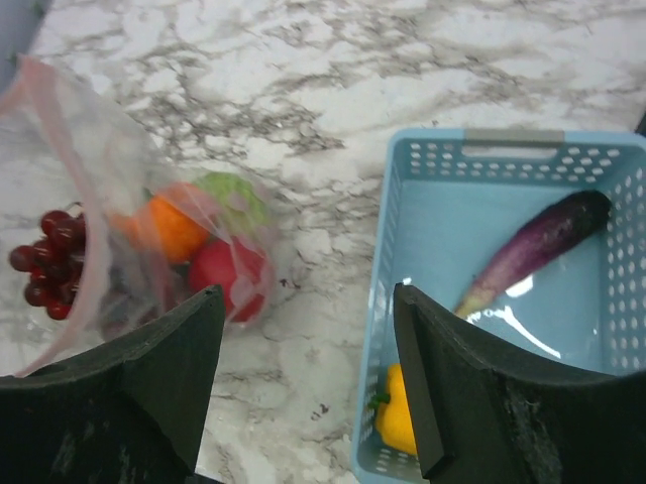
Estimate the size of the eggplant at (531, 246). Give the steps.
Real size ≈ 14.5 cm
Edges: (467, 290), (606, 196)
Size in the image = √((606 − 467)² + (290 − 196)²) = 168 px
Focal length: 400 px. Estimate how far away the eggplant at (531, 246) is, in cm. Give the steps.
Distance from the camera = focal length × real size / size in the image = 400 × 14.5 / 168 = 34.5 cm
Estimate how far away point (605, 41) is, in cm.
42.5
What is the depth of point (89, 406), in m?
0.062
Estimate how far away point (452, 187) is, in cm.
41.3
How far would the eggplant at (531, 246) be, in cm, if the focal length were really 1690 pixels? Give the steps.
Distance from the camera = focal length × real size / size in the image = 1690 × 14.5 / 168 = 145.9 cm
